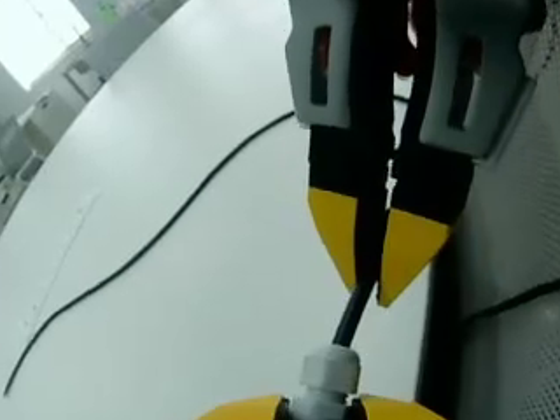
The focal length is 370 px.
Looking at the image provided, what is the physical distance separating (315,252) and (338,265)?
0.589 feet

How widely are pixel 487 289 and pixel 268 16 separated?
776 mm

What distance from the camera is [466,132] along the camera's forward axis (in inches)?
3.54

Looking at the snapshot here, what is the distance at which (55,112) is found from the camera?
2788 millimetres

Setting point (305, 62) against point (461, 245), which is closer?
point (305, 62)

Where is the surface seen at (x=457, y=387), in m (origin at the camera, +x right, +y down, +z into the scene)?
(0.110, 0.112, 0.194)

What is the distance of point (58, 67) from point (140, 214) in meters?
3.540

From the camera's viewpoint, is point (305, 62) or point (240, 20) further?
point (240, 20)

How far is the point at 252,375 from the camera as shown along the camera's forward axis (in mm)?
268

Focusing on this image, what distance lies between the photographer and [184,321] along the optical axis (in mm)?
336

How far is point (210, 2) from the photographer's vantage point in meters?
1.265

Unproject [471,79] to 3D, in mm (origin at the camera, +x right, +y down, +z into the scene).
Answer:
(51, -36, 86)

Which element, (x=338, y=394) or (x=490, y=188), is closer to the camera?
(x=338, y=394)

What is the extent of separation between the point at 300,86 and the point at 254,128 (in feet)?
1.218

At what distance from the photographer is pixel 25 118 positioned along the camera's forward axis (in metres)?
2.553

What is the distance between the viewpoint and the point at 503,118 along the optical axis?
0.083 meters

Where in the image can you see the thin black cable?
(349, 319)

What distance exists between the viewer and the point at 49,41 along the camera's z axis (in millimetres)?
2822
